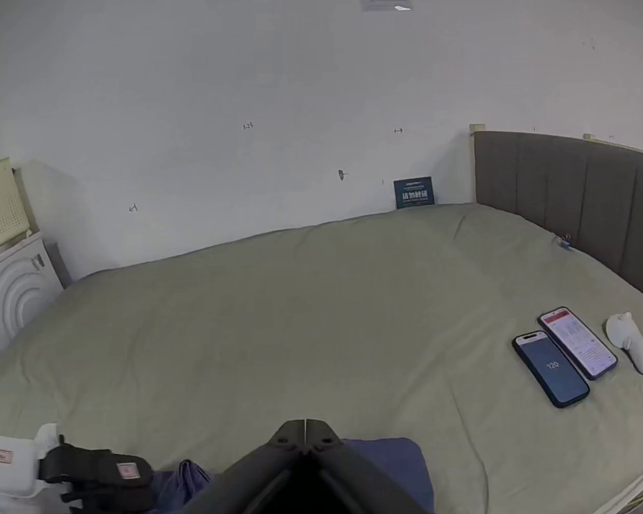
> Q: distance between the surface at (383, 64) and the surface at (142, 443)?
They're about 140.8 centimetres apart.
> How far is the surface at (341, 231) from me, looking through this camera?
About 106.8 centimetres.
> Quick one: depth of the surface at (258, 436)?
32.8 centimetres.
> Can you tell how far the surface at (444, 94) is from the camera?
The surface at (444, 94) sits about 109.7 centimetres away.
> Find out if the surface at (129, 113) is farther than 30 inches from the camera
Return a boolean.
True
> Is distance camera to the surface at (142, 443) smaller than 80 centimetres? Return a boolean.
True
